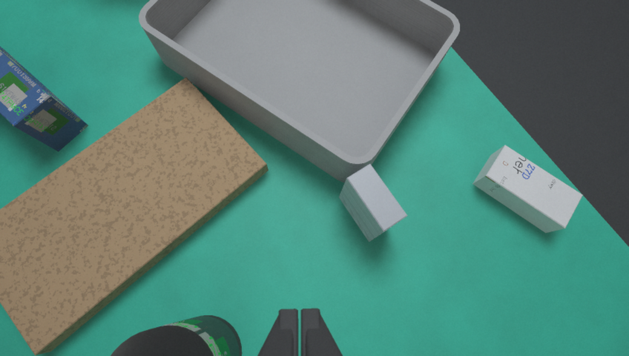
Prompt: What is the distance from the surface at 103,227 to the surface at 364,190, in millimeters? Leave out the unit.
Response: 229

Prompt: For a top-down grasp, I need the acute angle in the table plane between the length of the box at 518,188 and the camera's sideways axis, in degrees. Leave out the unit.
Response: 37

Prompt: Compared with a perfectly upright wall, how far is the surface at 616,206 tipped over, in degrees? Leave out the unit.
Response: 90

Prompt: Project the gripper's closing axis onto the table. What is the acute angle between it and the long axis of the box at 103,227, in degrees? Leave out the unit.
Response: 42

